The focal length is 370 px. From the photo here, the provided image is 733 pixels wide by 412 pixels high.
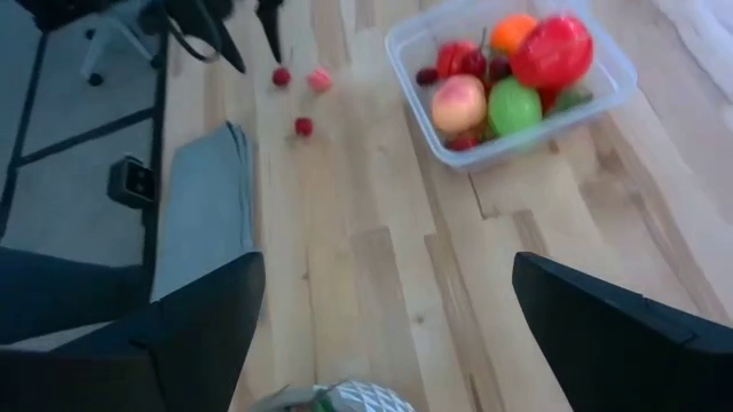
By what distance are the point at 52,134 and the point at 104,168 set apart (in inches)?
20.86

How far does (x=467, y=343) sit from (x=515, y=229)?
10.9 cm

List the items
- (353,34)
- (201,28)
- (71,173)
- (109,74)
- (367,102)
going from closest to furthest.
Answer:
(201,28)
(367,102)
(353,34)
(71,173)
(109,74)

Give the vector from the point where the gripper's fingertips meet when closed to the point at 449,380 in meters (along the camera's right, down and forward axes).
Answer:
(0.058, 0.126, 0.196)

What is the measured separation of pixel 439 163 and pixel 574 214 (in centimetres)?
13.1

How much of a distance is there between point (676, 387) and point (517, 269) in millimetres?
50

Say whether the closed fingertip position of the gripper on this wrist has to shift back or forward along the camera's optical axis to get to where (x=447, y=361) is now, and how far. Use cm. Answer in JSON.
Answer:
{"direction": "forward", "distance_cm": 20.2}

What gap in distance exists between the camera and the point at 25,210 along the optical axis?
1.834 metres

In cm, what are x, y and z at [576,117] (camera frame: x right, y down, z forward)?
(16.4, -6.8, 28.9)

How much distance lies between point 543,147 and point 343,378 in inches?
11.15

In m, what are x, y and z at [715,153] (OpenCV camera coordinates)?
(0.296, -0.043, 0.313)

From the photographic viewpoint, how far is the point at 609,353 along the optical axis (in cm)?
7.3

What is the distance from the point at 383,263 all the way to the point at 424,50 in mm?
233

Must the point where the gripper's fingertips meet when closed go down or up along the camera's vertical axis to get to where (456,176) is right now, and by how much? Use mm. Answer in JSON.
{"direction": "up", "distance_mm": 46}

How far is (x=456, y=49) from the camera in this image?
37.1 cm

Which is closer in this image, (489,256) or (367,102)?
(489,256)

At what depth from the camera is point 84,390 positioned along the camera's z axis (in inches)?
1.76

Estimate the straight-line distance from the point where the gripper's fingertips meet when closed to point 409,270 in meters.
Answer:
0.243

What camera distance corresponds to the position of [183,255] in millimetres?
410

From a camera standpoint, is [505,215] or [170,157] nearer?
[505,215]

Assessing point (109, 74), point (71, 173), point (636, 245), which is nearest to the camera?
point (636, 245)

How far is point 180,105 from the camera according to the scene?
0.514 meters

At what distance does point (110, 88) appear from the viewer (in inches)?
79.00

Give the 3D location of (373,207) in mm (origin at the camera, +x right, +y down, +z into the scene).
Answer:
(8, 3, 379)

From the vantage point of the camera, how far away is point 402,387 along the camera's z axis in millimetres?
313

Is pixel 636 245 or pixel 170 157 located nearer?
pixel 636 245

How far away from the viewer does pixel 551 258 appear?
1.044 feet
